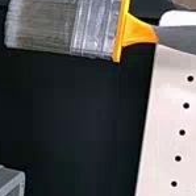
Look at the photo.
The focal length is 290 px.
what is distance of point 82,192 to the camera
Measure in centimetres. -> 38.6 cm
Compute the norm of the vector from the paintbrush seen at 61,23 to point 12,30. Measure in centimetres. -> 4.4 cm
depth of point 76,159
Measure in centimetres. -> 38.2 cm
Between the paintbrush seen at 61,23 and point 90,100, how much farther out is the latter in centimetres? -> 13.1 cm
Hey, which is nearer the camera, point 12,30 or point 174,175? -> point 12,30
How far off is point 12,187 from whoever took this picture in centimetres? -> 26.7 cm
